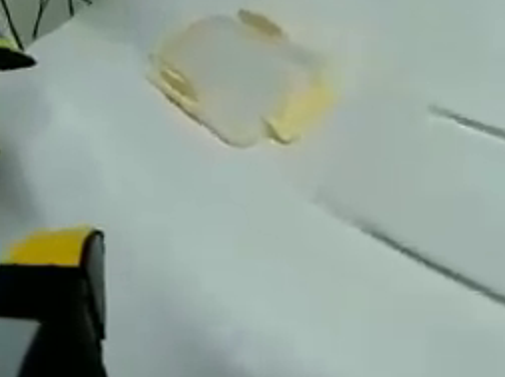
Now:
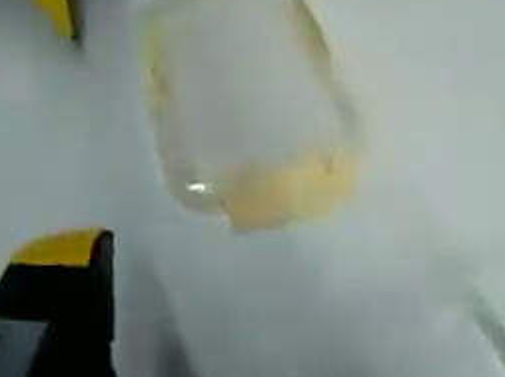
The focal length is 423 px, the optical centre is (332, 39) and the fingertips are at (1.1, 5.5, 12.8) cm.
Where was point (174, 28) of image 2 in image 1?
[181, 68]
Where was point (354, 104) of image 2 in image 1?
[319, 53]
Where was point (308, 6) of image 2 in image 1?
[255, 18]
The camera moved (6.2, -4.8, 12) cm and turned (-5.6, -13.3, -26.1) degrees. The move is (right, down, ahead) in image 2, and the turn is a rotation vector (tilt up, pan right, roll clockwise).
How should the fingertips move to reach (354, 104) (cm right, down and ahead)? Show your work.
In image 1: (319, 53)
Lens distortion: small
With the camera's turn undone = (319, 53) rotated by (5.6, 13.3, 26.1) degrees = (420, 28)
Parallax in y = 28 - 104 = -76 px
Pixels from centre = 28 - 39 = -11 px
Depth = (focal length · move down - pixels from centre · move ahead) / parallax = (423 · (-4.8) - (-11) · 12) / (-76) = (-2030.4 - (-132)) / (-76) = -1898.4 / (-76) = 25.0 cm
Right of the camera = (x - centre x) · depth / focal length = (354 - 332) · 25.0 / 423 = 1.3 cm
Down from the camera = (y - centre y) · depth / focal length = (104 - 39) · 25.0 / 423 = 3.8 cm
From the fingertips = (right, down, depth) - fingertips = (1.3, 3.8, 25.0) - (1.1, 5.5, 12.8) = (0.2, -1.7, 12.2) cm
Would the fingertips close on that exact spot? no
